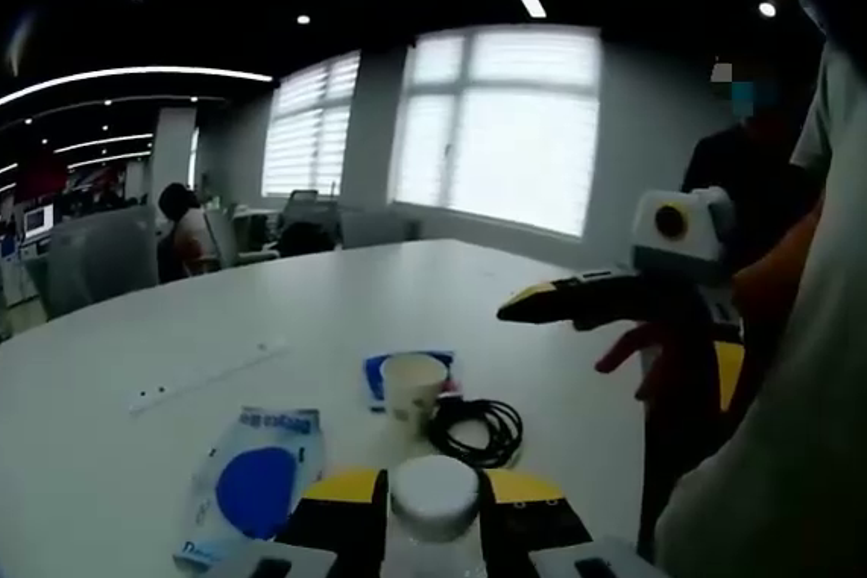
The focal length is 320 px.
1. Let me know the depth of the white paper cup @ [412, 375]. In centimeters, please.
Close to 35.7 cm.
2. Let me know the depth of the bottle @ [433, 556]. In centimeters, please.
Close to 21.3 cm.
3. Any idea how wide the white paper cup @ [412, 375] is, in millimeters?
Looks like 62 mm.
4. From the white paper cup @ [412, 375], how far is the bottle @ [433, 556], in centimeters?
Best guess: 19.8 cm.
